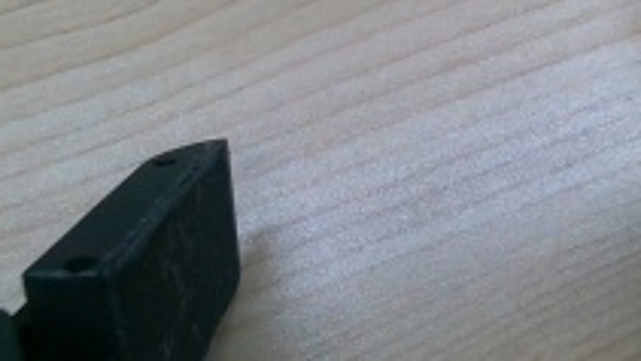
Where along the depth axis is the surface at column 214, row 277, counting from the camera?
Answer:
8.4 centimeters
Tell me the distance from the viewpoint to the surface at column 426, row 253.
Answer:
10.5 centimeters
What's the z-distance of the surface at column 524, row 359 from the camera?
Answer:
9.6 centimeters
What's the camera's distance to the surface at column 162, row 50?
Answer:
12.9 centimeters
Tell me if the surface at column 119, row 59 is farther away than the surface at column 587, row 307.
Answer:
yes
